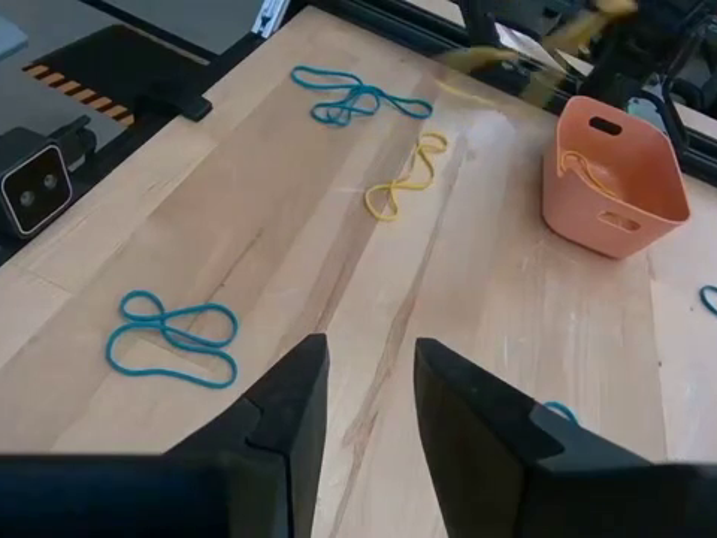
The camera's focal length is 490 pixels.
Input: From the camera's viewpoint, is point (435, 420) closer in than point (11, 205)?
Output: yes
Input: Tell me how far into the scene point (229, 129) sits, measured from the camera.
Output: approx. 393 mm
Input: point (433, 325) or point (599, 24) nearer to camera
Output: point (433, 325)
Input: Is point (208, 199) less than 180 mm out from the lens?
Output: no
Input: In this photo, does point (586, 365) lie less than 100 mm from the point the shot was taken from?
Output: no
